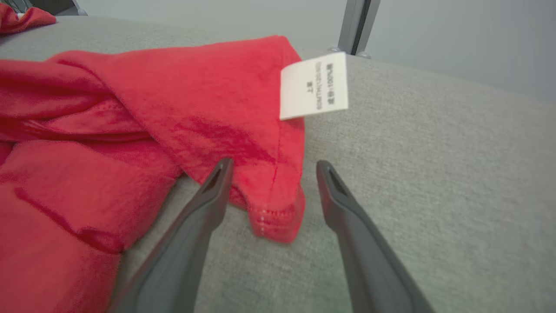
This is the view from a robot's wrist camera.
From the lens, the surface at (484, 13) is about 348 millimeters away.
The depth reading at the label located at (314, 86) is 94 millimeters.
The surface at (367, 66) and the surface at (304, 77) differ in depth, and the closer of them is the surface at (304, 77).
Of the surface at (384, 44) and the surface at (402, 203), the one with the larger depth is the surface at (384, 44).
